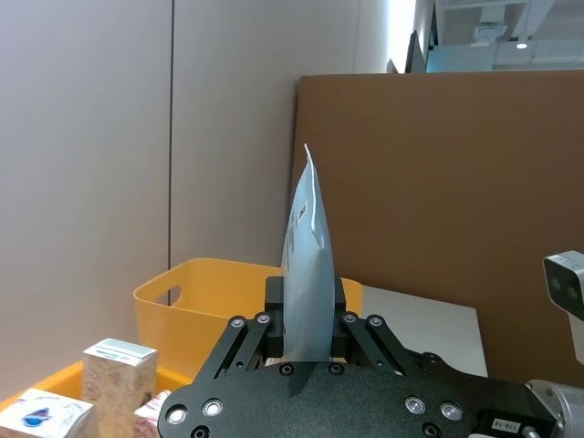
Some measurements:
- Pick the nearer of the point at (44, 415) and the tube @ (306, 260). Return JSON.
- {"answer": "tube @ (306, 260)"}
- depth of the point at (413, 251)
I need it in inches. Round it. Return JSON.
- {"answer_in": 33}
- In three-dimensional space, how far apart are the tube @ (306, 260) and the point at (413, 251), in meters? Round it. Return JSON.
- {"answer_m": 0.77}
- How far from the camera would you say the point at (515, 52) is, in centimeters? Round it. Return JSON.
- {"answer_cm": 427}
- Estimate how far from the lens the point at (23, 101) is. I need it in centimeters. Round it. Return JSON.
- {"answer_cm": 35}
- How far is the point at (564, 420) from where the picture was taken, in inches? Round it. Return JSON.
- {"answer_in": 11}
